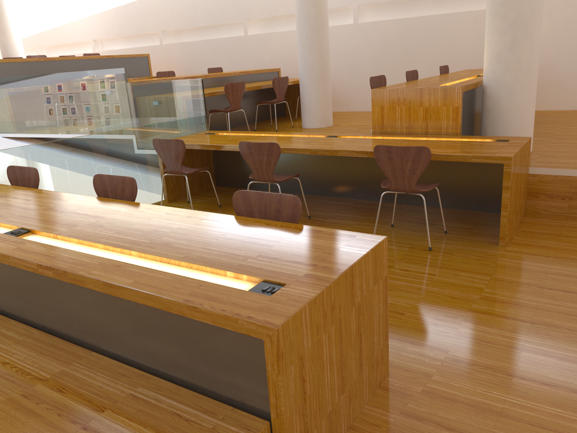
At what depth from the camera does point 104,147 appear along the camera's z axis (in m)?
4.46

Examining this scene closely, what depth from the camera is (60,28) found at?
11.9 m

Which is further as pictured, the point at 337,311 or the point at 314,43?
the point at 314,43

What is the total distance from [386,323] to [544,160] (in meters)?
2.71

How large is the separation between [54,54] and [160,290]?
1307cm

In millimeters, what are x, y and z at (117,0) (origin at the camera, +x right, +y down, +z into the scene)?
(-3689, -4649, 10779)

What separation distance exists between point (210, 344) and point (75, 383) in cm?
54

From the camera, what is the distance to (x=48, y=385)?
1.67 meters

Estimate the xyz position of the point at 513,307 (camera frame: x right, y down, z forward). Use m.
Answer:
(1.14, 0.46, 2.53)

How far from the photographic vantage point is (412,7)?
25.0 ft

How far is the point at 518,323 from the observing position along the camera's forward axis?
238cm

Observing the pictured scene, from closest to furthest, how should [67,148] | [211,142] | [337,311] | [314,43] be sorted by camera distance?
[337,311] → [67,148] → [211,142] → [314,43]

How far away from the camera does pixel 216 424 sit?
4.69 feet

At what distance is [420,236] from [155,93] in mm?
3517

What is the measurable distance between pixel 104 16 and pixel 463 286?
1070cm

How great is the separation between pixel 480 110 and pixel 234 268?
3.65m

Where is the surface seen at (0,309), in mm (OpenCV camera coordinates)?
(-1278, 411, 2215)

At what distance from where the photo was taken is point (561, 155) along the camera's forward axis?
4100 millimetres

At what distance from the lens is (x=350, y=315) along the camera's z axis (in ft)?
5.56

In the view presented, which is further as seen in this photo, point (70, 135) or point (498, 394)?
point (70, 135)

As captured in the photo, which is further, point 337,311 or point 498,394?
point 498,394

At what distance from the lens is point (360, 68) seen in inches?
320

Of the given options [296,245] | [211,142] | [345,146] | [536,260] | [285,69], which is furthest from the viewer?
[285,69]
